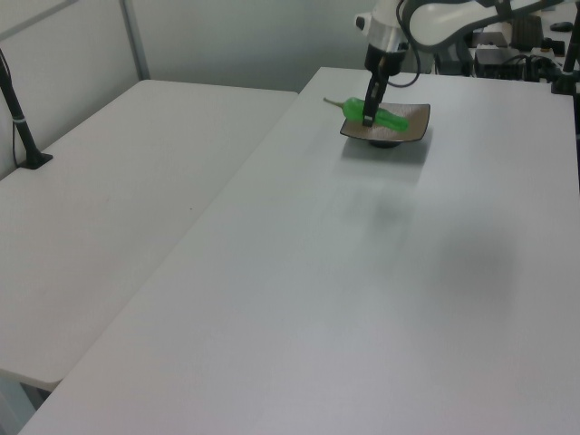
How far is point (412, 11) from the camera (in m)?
0.90
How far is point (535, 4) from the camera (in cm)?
83.4
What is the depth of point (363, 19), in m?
1.08
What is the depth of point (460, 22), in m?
0.88
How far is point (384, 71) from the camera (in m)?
1.08
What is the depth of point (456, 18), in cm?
87.8
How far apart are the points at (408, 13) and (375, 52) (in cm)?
15.8
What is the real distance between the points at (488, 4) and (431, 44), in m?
0.10
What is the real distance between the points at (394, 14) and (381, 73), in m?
0.12
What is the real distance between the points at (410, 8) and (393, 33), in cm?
11.3
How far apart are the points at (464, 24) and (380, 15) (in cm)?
18.8
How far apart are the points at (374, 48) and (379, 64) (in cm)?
3.3
